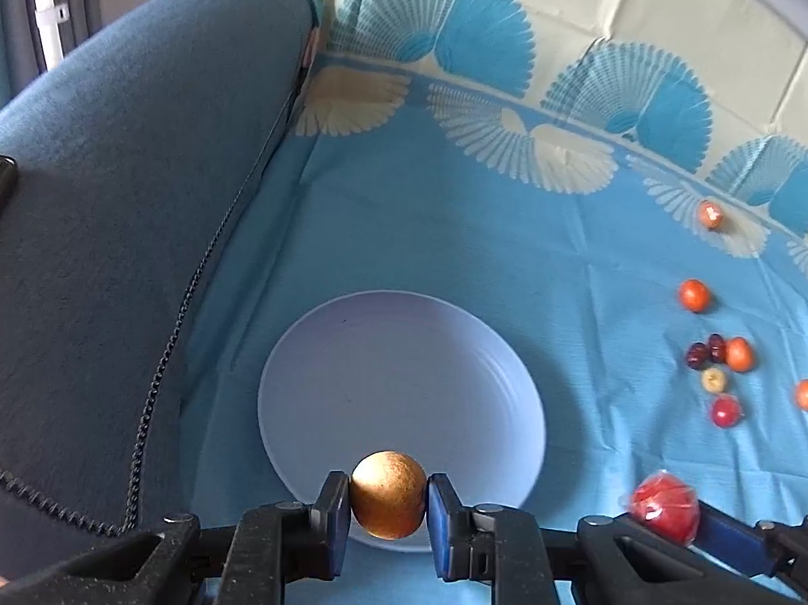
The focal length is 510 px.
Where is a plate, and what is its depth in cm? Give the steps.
Location: (338, 345)
Edges: (258, 394), (540, 400)
Apparent span = sqrt((540 - 258)**2 + (400 - 394)**2) = 282 px
Real span ~ 19.6 cm
Depth = focal length * real span / apparent span = 510 * 19.6 / 282 = 35.4 cm
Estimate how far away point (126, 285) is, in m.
0.242
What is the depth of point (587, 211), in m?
0.533
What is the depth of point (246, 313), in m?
0.363
